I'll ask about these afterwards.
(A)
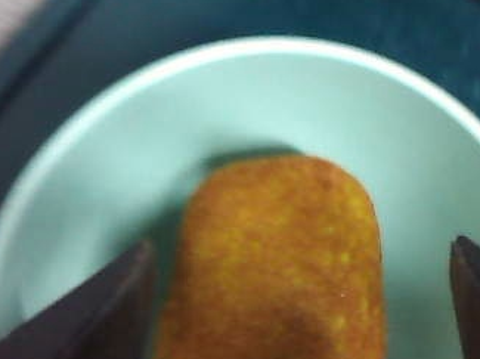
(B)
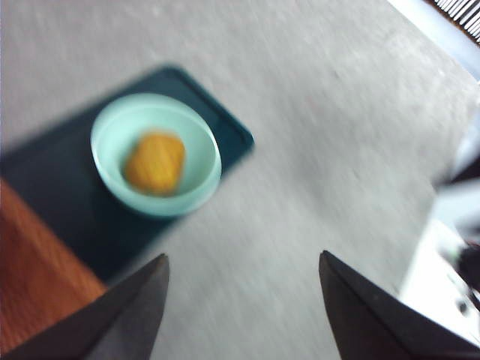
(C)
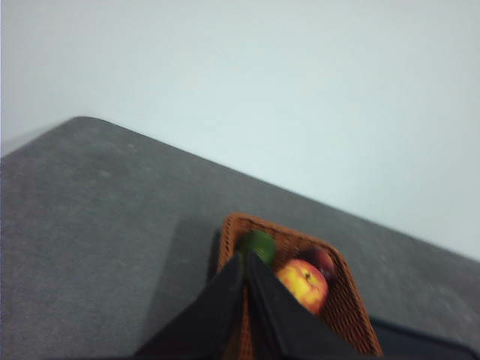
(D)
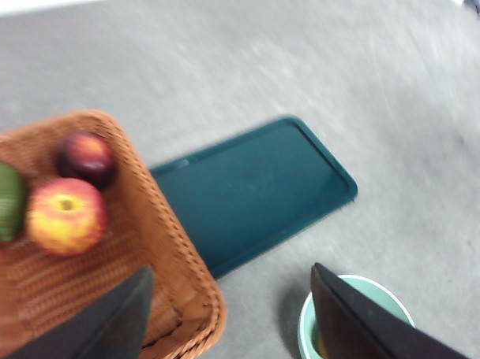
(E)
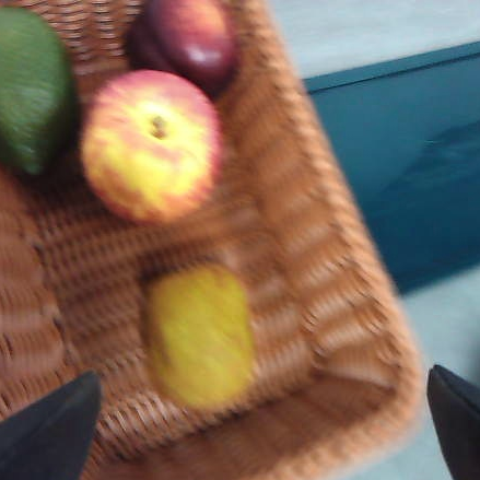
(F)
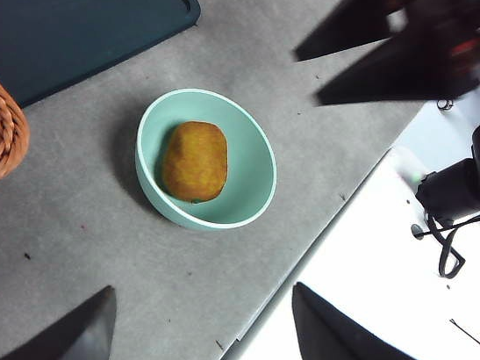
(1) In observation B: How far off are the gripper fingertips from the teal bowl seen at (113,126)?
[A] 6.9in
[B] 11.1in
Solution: [B] 11.1in
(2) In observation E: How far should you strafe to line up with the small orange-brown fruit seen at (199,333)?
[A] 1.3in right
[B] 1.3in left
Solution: [B] 1.3in left
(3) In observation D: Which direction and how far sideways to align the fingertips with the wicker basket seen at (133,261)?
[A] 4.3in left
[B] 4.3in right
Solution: [A] 4.3in left
